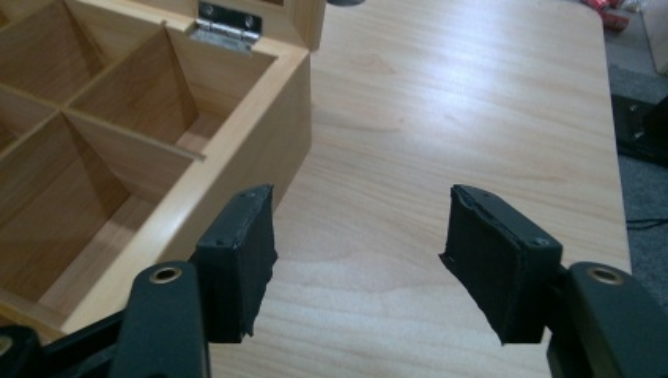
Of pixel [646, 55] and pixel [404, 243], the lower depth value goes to pixel [404, 243].
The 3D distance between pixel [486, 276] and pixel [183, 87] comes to 198 mm.
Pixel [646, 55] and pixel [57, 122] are 2042 mm apart.
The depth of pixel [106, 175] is 180 mm.
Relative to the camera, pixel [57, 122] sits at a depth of 145 mm.
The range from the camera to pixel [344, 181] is 218 mm.
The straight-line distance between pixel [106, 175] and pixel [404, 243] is 165 mm.
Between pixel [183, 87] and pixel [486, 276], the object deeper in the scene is pixel [183, 87].
